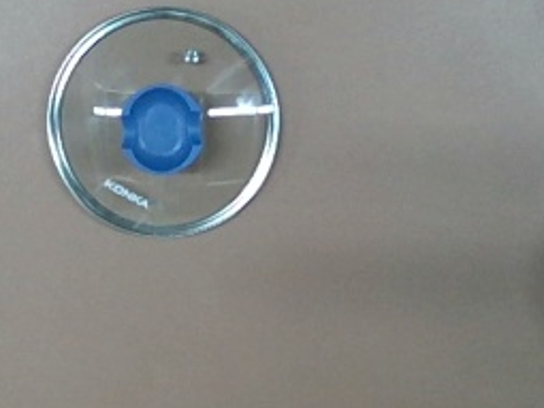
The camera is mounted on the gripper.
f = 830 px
If a hand at the photo's centre retreats from the lid, does it go left or right?

Right.

Which vertical rule-of-thirds line is the lid farther from: right or left?

Right.

